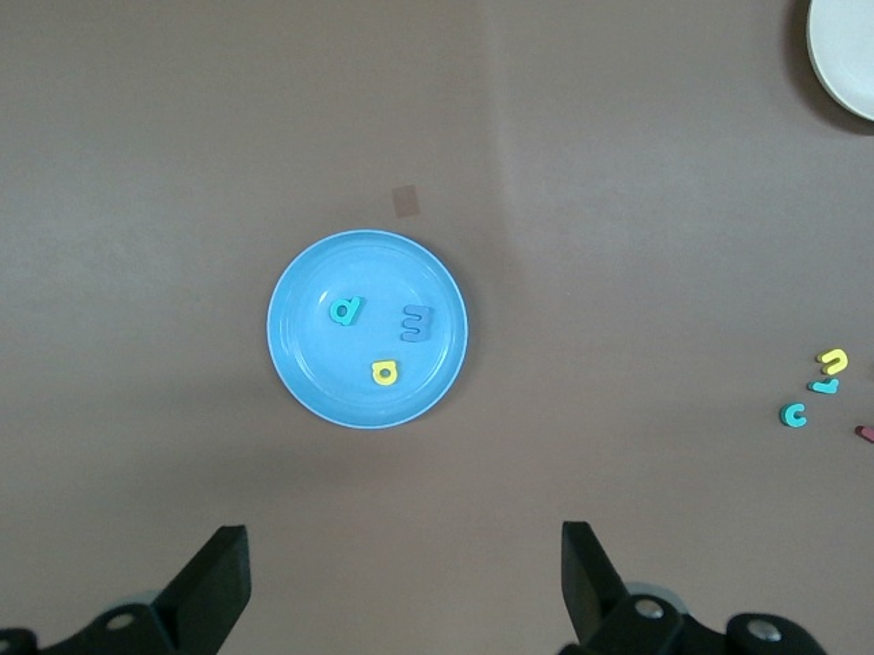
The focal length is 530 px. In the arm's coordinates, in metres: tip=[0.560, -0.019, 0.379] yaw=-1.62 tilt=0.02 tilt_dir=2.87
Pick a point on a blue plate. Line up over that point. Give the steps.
Blue plate: pixel (365, 314)
Where the gripper would land: (433, 353)
Gap right in the picture ≈ -0.068 m
Gap up in the picture ≈ 0.041 m
Picture right, in the arm's axes = (cos(yaw), sin(yaw)) = (cos(-1.62), sin(-1.62)) = (-0.049, -0.999)
Picture up, in the arm's axes = (-sin(yaw), cos(yaw)) = (0.999, -0.049)
Move = gap right × picture right + gap up × picture up = -0.068 × (-0.049, -0.999) + 0.041 × (0.999, -0.049) = (0.044, 0.066) m
New position = tip + move = (0.560, -0.019) + (0.044, 0.066) = (0.604, 0.047) m
Distance to move = √(0.044² + 0.066²) = 0.079 m
Lined up before the move (within 0.02 m)? 0.079 ≥ 0.02, so no
